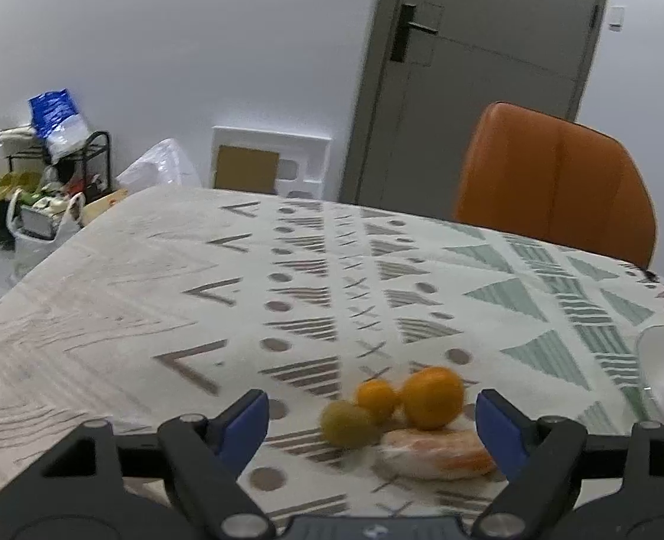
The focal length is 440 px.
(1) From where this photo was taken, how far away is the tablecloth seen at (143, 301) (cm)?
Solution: 30
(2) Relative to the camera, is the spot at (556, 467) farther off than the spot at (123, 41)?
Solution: No
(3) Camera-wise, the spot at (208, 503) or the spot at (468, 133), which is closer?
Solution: spot at (208, 503)
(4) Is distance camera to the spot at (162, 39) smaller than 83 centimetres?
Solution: No
